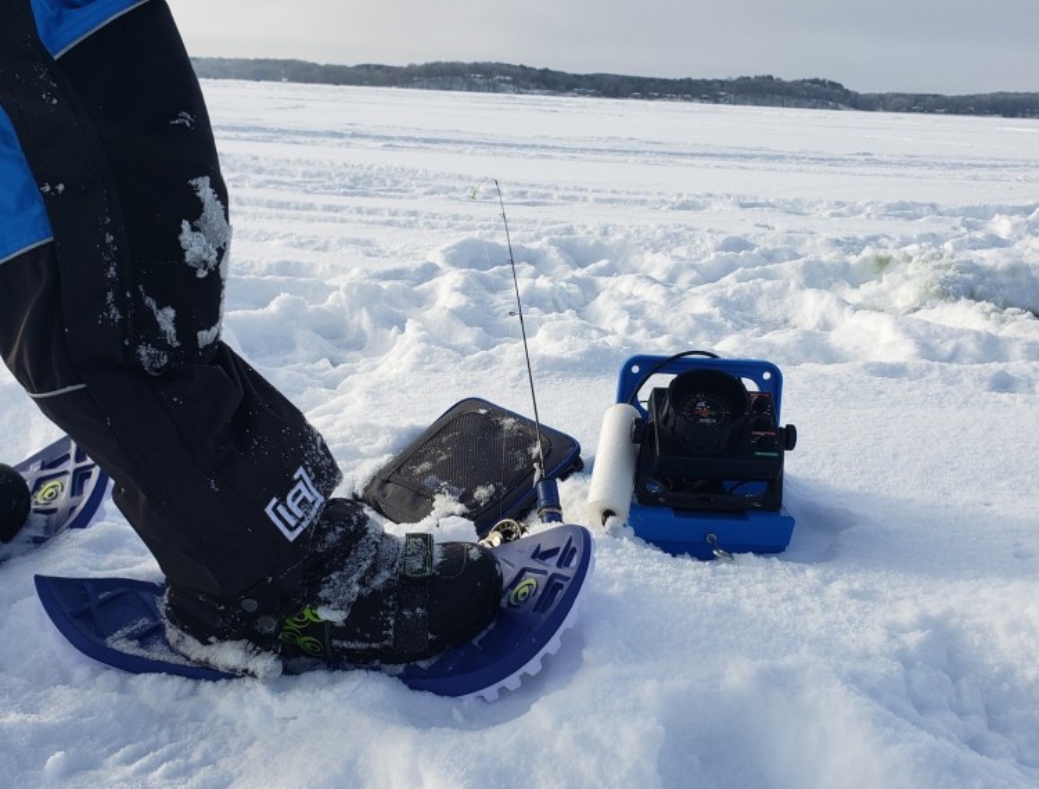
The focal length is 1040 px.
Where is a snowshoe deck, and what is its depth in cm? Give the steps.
Position in the image: (456, 671)
Edge pixels: (61, 630), (572, 613)
Size in pixels = √((572 - 61)² + (630 - 613)²) = 511 px
Actual size ≈ 47.5 cm
Distance from the camera = focal length × actual size / size in pixels = 1040 × 47.5 / 511 = 96.7 cm
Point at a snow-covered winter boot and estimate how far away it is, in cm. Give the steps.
Position in the image: (353, 599)
Edge pixels: (168, 630), (500, 577)
Size in pixels = √((500 - 168)² + (630 - 577)²) = 336 px
Actual size ≈ 30.6 cm
Distance from the camera = focal length × actual size / size in pixels = 1040 × 30.6 / 336 = 94.7 cm
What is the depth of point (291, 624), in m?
0.931
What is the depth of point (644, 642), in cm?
92.9
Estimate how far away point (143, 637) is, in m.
0.977
